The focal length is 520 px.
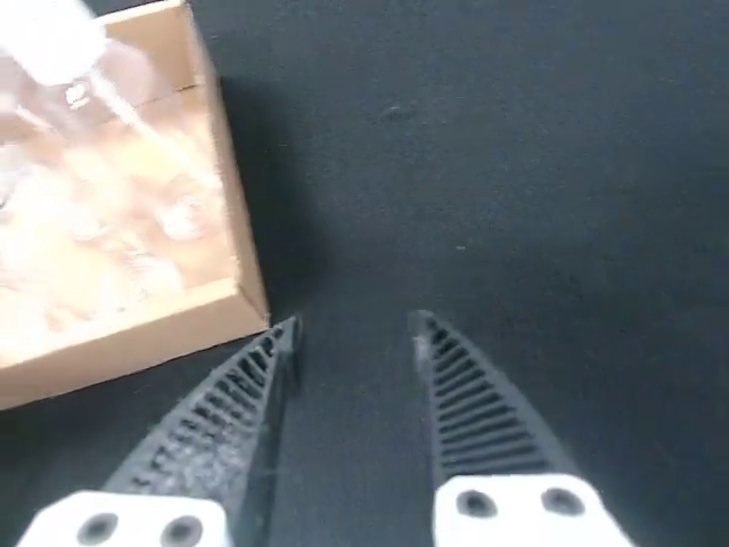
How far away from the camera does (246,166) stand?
0.26 m

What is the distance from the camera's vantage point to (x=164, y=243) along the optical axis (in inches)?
9.88

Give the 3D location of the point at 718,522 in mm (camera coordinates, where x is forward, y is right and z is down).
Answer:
(191, 135, 95)

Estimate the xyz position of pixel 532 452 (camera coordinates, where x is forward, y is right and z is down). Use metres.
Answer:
(0.089, 0.030, 0.031)

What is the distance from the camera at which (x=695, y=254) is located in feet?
0.74

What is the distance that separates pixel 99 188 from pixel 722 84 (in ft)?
1.02

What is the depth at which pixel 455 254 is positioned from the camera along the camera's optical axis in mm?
235

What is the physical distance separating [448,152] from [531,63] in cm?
6.7

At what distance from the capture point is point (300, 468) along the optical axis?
21.0 cm

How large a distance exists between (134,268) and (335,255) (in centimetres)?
9.6

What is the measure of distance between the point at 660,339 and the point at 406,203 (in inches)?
4.84

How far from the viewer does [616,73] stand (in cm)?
26.0

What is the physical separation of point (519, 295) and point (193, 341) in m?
0.14

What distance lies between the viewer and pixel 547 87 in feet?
0.85

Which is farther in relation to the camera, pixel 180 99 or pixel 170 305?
pixel 180 99

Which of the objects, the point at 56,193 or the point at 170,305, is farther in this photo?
the point at 56,193

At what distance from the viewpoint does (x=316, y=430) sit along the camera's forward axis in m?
0.21

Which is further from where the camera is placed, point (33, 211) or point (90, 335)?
point (33, 211)

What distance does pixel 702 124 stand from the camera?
0.809 ft

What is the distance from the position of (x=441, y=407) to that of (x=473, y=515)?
2.5cm

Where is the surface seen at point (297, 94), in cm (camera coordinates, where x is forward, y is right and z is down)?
(27.4, -3.2, -9.3)
